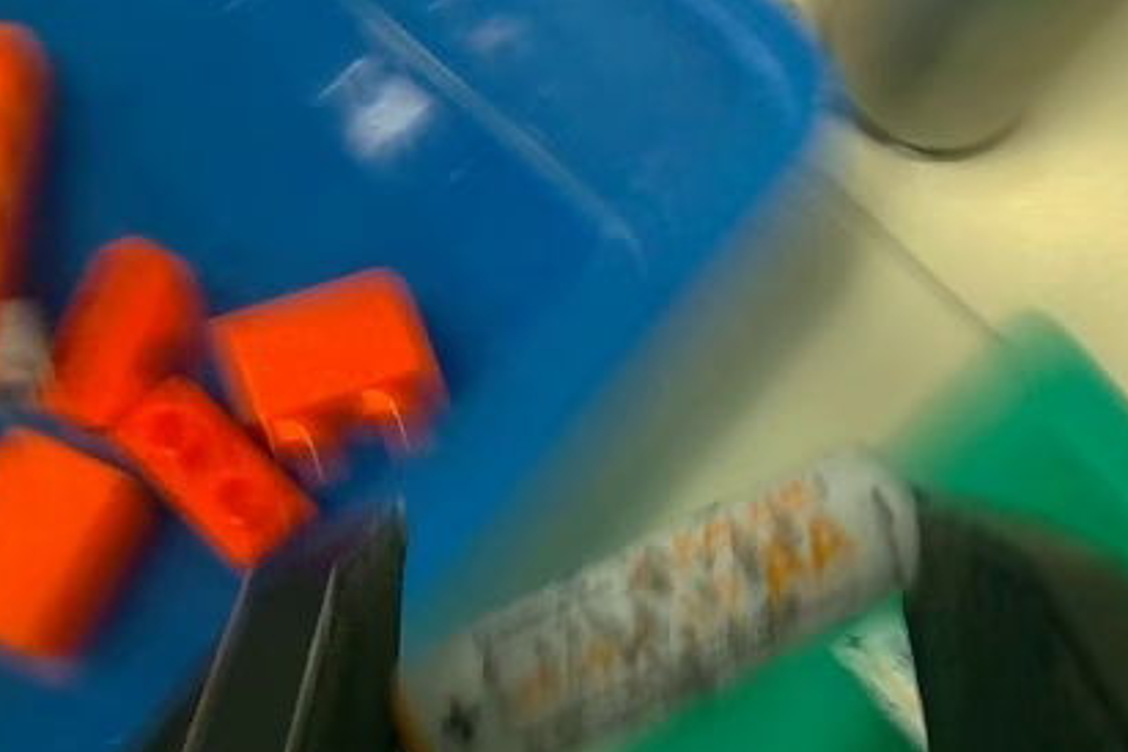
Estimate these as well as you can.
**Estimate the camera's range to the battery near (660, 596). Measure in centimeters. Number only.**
9.2

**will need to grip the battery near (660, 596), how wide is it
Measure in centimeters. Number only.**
1.4

